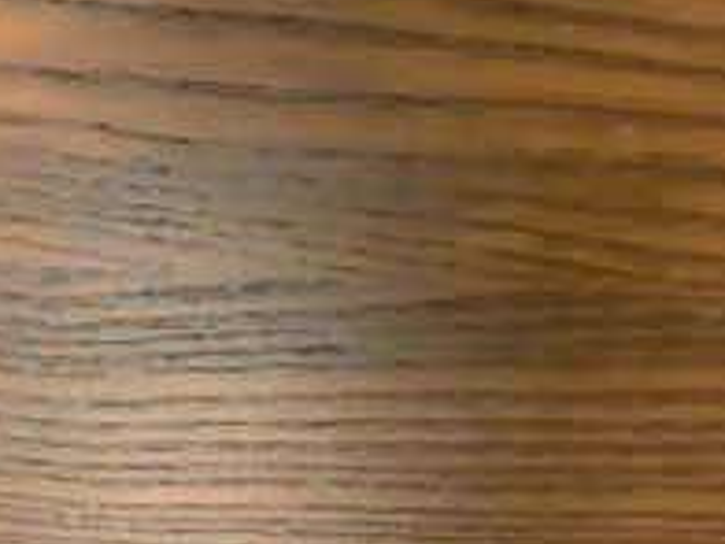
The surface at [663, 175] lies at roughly 16 centimetres from the camera.
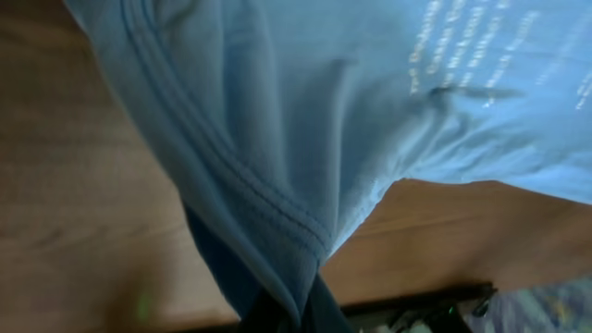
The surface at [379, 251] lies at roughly 41 centimetres from the camera.
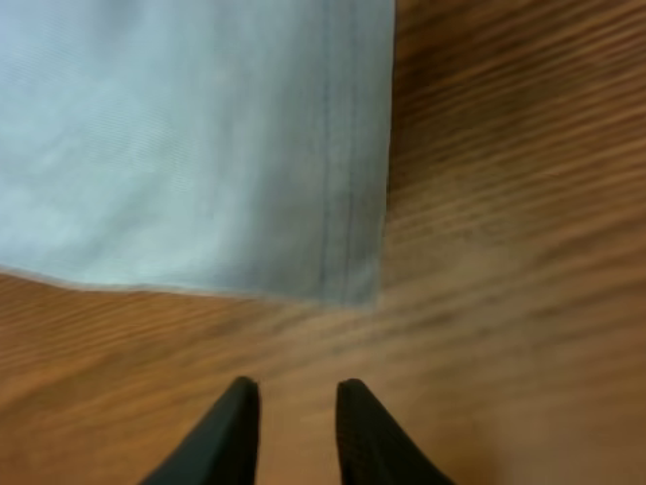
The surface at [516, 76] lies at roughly 10 centimetres from the camera.
